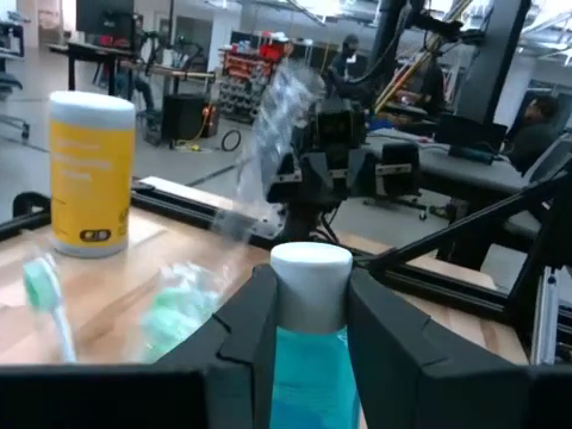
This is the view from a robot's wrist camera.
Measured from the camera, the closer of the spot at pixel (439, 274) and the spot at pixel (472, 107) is the spot at pixel (439, 274).
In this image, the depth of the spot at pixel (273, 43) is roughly 203.0 inches.
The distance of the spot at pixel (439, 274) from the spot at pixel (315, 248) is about 24.0 inches.
